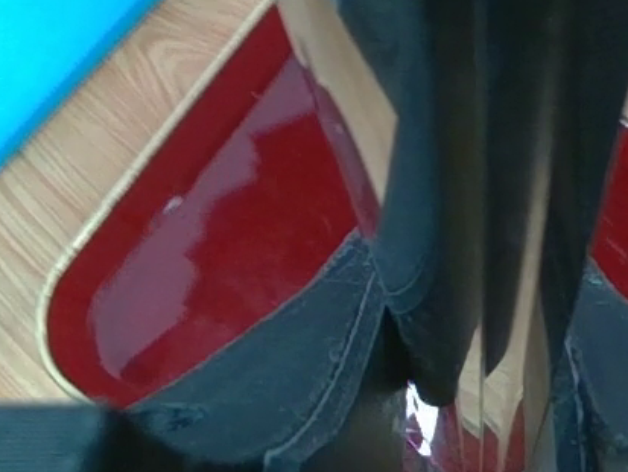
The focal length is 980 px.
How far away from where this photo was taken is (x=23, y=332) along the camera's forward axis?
1.168 feet

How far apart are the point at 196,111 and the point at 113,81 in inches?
1.55

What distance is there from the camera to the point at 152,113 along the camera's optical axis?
367mm

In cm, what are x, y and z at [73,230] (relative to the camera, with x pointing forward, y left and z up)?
(36.2, 8.3, 0.3)

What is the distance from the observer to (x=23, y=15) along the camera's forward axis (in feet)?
1.27

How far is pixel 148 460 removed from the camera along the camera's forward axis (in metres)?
0.04

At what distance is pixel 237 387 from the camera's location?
93mm

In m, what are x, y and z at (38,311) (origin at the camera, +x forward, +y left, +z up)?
(0.357, 0.092, -0.024)

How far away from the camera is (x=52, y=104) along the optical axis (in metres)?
0.37

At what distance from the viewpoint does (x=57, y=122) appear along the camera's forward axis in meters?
0.38

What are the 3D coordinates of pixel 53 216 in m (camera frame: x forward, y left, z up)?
(0.365, 0.090, 0.008)

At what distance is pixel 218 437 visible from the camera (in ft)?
0.27

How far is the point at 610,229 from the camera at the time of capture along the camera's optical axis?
0.31 meters
